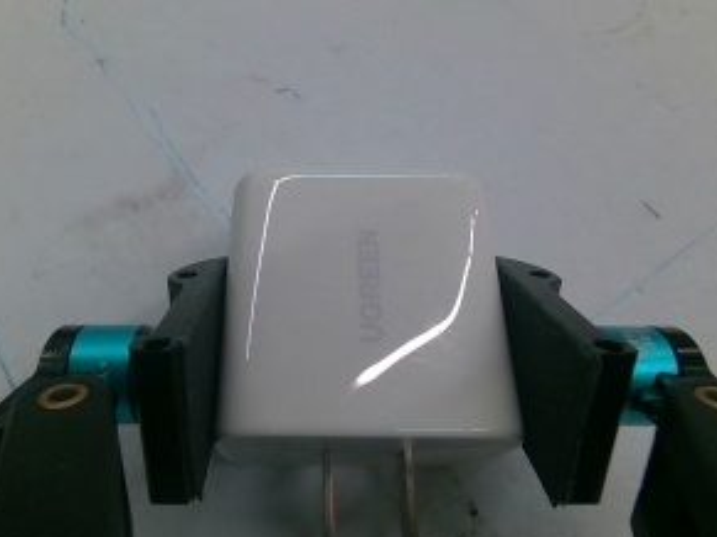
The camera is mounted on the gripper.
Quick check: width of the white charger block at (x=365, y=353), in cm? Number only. 4.3
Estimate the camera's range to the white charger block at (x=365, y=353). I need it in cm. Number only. 8.1
